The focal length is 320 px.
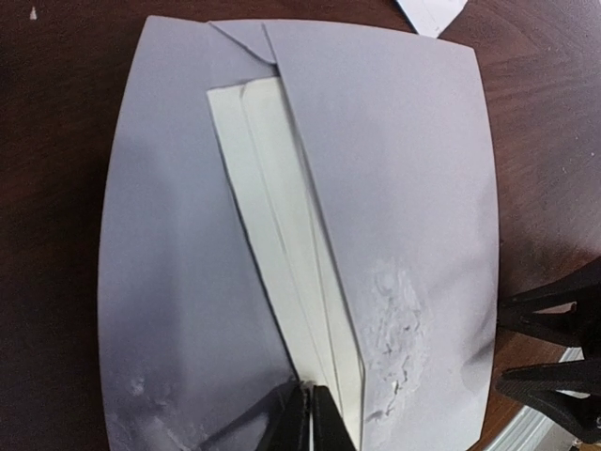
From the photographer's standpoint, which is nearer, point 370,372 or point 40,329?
point 40,329

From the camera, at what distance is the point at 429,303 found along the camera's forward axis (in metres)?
0.112

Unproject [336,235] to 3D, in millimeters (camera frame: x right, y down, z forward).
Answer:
(8, 0, 91)

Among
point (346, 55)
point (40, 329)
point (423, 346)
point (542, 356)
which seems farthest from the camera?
point (542, 356)

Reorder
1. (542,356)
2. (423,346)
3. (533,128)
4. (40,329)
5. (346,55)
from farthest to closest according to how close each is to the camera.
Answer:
(542,356)
(533,128)
(423,346)
(346,55)
(40,329)

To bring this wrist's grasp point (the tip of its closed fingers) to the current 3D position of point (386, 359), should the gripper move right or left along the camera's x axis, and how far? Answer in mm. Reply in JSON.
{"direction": "right", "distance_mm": 27}

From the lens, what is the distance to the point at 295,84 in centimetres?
8.1

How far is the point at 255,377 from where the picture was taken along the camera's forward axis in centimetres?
8.7

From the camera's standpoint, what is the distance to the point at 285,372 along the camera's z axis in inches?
3.57

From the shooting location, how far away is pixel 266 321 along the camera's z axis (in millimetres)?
86

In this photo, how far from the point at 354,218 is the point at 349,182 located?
0.035ft

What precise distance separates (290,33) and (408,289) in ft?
0.300

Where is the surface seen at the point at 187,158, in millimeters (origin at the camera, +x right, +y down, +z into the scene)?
(-30, -19, 73)

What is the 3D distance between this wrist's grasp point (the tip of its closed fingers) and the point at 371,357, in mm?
25

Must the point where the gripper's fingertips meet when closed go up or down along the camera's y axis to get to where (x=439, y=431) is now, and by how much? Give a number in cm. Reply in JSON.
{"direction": "down", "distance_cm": 4.8}

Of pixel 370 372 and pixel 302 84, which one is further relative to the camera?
pixel 370 372

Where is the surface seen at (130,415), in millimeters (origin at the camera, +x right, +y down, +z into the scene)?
(-51, 52, 71)

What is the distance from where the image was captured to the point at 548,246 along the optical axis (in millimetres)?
166

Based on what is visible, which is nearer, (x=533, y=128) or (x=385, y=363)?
(x=385, y=363)

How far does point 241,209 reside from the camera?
3.12 inches

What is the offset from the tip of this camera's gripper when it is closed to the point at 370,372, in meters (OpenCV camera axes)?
(0.021, -0.004, 0.011)

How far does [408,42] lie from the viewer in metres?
0.097

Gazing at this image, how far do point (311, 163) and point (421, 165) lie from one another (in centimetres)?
4.2

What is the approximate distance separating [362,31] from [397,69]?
0.71 inches

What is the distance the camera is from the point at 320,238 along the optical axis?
8.9 centimetres

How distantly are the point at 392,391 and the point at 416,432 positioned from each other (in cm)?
3.9

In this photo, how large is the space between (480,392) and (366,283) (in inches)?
4.52
